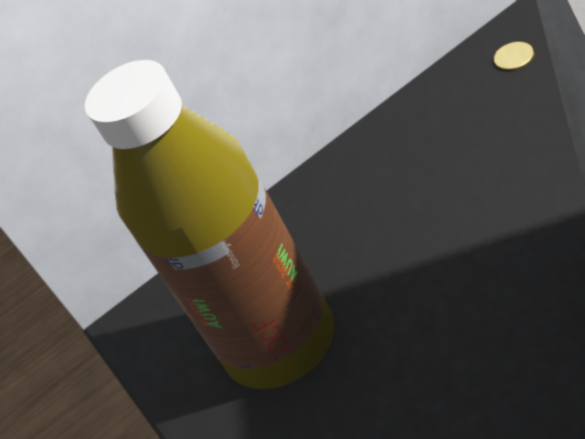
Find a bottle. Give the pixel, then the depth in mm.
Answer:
(210,230), 392 mm

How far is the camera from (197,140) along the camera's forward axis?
386mm

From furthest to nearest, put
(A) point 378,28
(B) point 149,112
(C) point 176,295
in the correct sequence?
(A) point 378,28
(C) point 176,295
(B) point 149,112

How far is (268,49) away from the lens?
35.29 inches

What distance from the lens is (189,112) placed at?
0.391 meters

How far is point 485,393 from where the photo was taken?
1.373ft

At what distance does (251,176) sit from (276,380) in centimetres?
9.5

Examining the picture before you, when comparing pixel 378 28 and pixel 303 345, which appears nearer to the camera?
pixel 303 345

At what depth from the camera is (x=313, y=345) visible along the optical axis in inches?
17.75

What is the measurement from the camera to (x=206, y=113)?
35.18 inches

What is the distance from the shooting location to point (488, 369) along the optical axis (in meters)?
0.425

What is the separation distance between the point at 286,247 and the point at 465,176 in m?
0.111

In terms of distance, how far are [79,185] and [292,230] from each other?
38.5 centimetres

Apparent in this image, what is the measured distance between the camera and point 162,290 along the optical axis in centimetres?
51.9

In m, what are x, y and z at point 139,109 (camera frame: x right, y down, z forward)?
(-0.050, -0.036, 0.366)

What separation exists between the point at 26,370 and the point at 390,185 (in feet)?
4.779

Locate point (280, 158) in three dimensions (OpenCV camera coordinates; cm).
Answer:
(-1.1, -5.2, 95.7)

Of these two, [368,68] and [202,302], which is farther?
[368,68]
